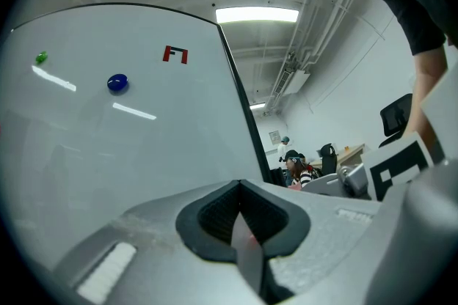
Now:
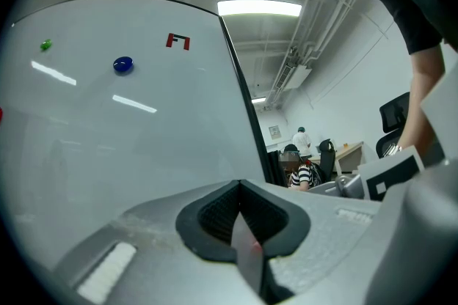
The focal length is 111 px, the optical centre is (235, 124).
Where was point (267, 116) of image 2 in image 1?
[267, 121]
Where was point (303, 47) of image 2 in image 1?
[301, 52]
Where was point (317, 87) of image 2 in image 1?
[316, 91]
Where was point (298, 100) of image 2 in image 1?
[297, 104]
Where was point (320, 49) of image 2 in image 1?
[318, 53]
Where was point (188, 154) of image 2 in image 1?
[188, 176]
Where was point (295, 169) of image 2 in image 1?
[297, 175]
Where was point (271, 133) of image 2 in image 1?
[272, 138]
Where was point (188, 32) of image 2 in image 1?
[186, 44]
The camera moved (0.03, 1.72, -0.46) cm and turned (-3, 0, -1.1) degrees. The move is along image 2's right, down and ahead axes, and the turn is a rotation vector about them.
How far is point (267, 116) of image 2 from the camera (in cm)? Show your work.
In image 1: (267, 121)
Lens distortion: small
With the camera's turn undone = (267, 121) rotated by (3, 0, 1.1) degrees = (267, 116)
Shift in x = 267 - 267 = 0 px, too small to triangulate
Depth by eye: about 453.7 cm
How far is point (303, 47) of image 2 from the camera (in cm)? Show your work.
In image 1: (301, 52)
Lens distortion: too large to triangulate
Depth by eye: about 199.1 cm
